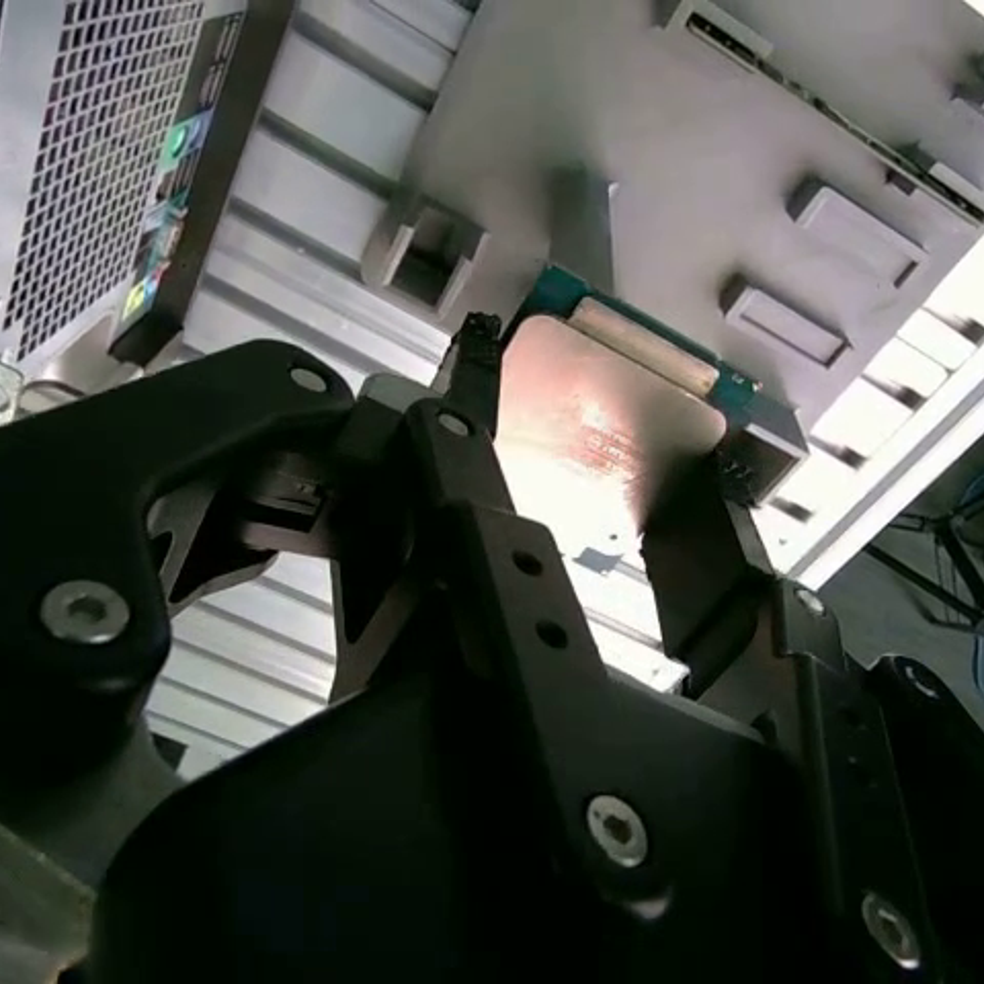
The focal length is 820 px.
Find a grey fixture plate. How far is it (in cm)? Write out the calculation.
Position in the image: (558, 87)
Endpoints: (443, 91), (974, 239)
Span in pixels = √((974 − 443)² + (239 − 91)²) = 551 px
True span ≈ 22.2 cm
Distance = focal length × true span / span in pixels = 820 × 22.2 / 551 = 33.0 cm
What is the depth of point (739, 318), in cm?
34.4
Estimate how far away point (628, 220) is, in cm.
33.5
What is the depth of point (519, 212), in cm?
33.7
